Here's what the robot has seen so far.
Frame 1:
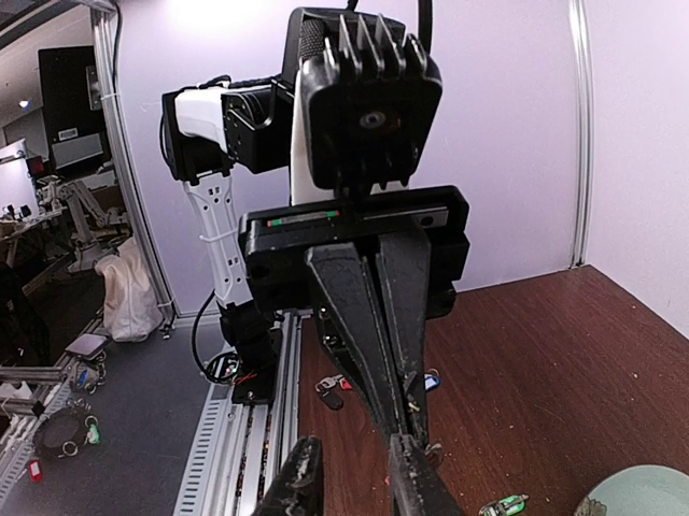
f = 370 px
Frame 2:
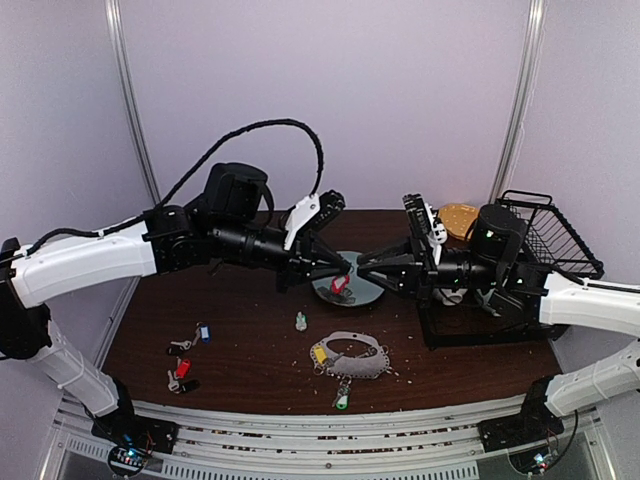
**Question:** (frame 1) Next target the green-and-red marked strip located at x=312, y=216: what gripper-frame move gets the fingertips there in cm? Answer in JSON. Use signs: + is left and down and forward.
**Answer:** {"left_cm": 1.7, "down_cm": -4.2, "forward_cm": 8.2}

